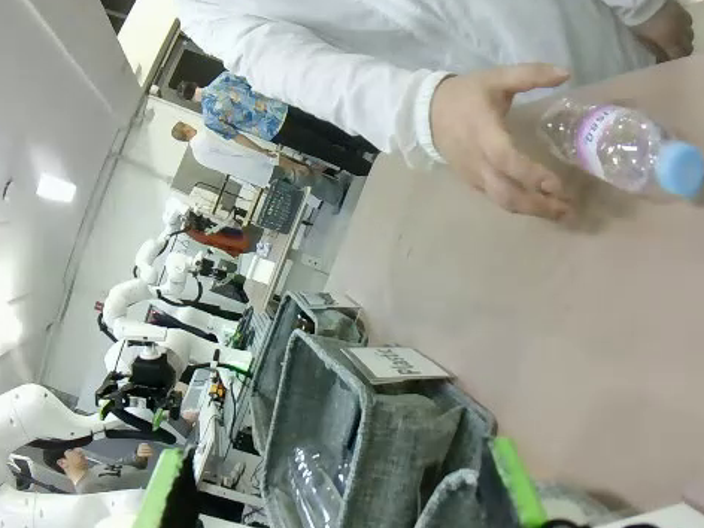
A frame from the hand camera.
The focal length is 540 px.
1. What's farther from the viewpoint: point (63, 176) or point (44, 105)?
point (63, 176)
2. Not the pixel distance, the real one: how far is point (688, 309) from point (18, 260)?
roughly 4.49 m
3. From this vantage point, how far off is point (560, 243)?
roughly 0.42 m
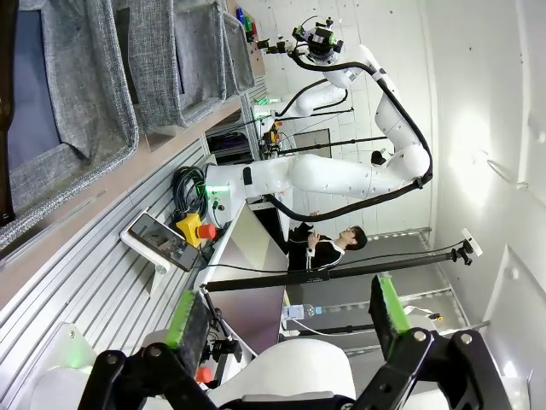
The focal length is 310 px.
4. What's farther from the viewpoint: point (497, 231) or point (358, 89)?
point (358, 89)
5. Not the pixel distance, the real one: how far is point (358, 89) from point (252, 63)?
roughly 1.43 m
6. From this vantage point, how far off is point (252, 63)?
roughly 2.18 m
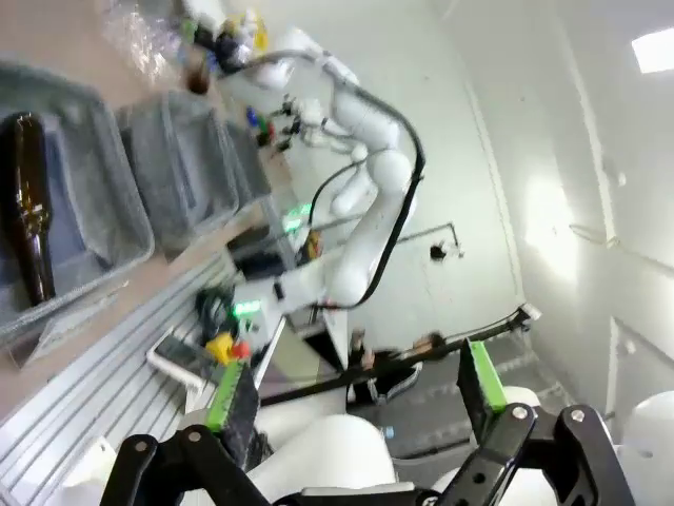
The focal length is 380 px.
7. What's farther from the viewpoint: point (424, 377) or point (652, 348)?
point (424, 377)
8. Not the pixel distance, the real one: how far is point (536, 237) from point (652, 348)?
roughly 1.50 m
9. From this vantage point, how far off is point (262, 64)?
roughly 0.88 m
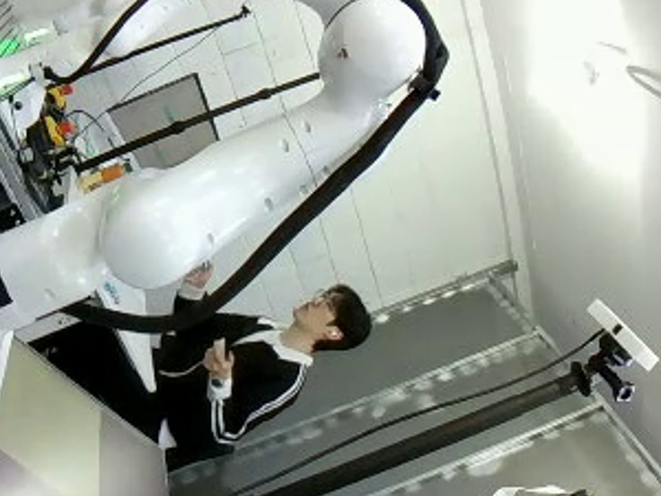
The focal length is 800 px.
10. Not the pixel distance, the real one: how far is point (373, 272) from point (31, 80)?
roughly 2.43 m
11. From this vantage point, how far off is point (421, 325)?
roughly 4.07 m
